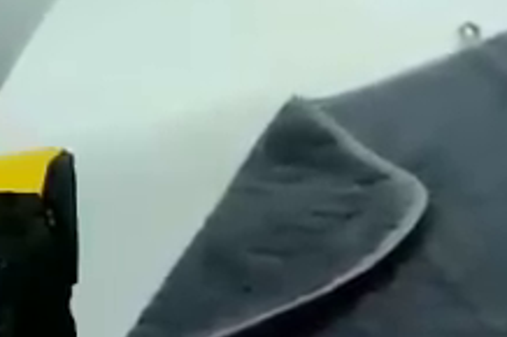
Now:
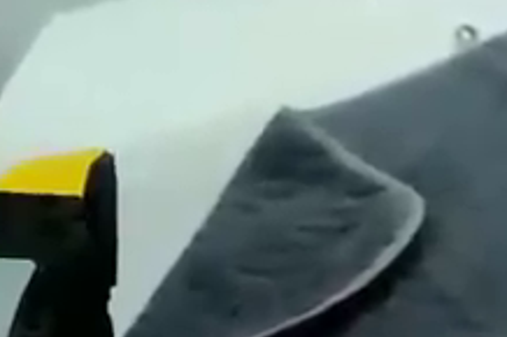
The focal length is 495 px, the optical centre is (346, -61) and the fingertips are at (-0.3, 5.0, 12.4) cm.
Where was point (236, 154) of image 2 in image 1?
[246, 140]
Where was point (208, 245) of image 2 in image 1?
[221, 227]
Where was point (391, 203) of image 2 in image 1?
[396, 191]
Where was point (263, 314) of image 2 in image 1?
[275, 293]
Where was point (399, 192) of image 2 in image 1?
[404, 181]
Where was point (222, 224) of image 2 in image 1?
[234, 207]
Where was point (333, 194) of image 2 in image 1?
[341, 181]
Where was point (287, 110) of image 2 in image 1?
[297, 98]
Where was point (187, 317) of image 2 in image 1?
[202, 294]
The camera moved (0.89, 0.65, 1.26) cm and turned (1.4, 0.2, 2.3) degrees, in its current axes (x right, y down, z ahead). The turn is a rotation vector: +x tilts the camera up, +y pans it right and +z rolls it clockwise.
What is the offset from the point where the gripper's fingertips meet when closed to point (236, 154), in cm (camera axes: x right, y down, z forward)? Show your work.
In image 1: (246, 140)
Lens distortion: too large to triangulate
Depth by eye ~ 32.4 cm
Right of the camera ~ -7.9 cm
Down from the camera ~ 15.4 cm
Offset = (right, down, depth) - fingertips = (-7.9, 15.4, 32.4) - (-0.3, 5.0, 12.4) = (-7.6, 10.4, 20.0) cm
Between the fingers? no
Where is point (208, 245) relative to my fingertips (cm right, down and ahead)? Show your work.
In image 1: (221, 227)
Lens distortion: too large to triangulate
Depth by eye ~ 21.2 cm
Right of the camera ~ -7.1 cm
Down from the camera ~ 15.8 cm
Offset = (right, down, depth) - fingertips = (-7.1, 15.8, 21.2) - (-0.3, 5.0, 12.4) = (-6.8, 10.8, 8.8) cm
Between the fingers? no
